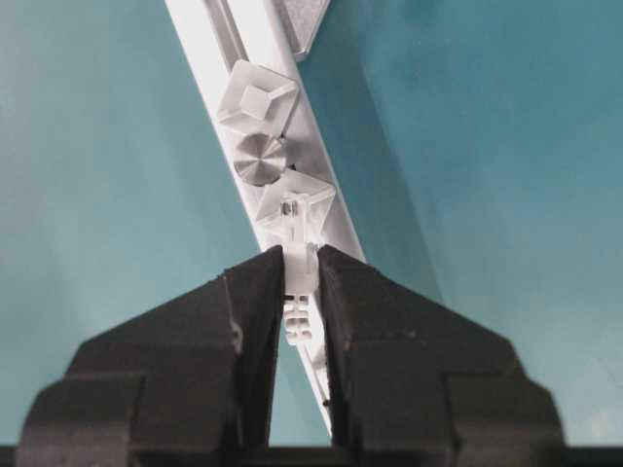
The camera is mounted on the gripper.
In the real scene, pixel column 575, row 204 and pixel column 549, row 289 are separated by 3.1 cm, point to point.
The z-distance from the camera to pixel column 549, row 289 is 22.5 cm.
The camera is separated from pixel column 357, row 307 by 10.0 cm.
